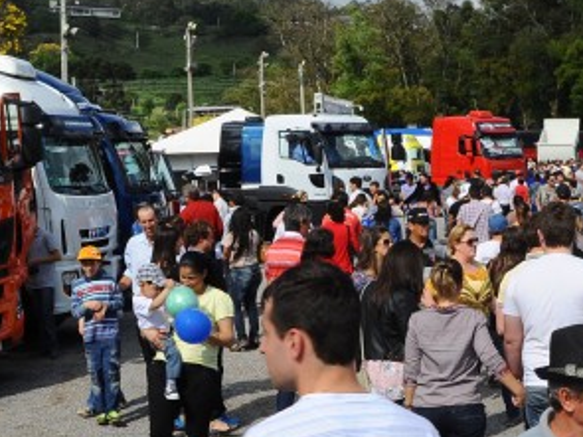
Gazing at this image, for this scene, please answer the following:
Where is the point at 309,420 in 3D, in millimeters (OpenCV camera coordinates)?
(38, 441, 2760)

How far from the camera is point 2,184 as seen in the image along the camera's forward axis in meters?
12.6

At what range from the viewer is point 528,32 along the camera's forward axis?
73.6 metres

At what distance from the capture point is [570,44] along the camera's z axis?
68.3m

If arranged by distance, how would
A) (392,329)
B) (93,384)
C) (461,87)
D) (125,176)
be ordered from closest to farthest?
(392,329) → (93,384) → (125,176) → (461,87)

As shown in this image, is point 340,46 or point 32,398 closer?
point 32,398

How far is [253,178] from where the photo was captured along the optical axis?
30.4m

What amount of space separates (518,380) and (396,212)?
17.1m

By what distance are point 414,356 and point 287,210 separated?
645cm

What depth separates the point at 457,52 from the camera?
7404 centimetres

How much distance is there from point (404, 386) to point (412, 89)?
62815 mm

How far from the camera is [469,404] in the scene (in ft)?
20.7

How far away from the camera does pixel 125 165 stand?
785 inches

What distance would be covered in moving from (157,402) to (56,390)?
5208 mm

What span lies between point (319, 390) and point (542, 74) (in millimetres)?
68519

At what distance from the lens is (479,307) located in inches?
347

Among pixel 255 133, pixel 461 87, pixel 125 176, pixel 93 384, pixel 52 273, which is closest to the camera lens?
pixel 93 384

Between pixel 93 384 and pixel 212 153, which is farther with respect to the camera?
pixel 212 153

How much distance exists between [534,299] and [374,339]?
1315 millimetres

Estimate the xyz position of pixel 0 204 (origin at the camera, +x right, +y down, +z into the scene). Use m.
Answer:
(-2.69, -0.11, 12.49)

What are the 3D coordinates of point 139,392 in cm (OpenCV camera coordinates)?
(-145, 168, 1243)

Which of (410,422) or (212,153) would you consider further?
(212,153)

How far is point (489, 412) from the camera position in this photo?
10.4m
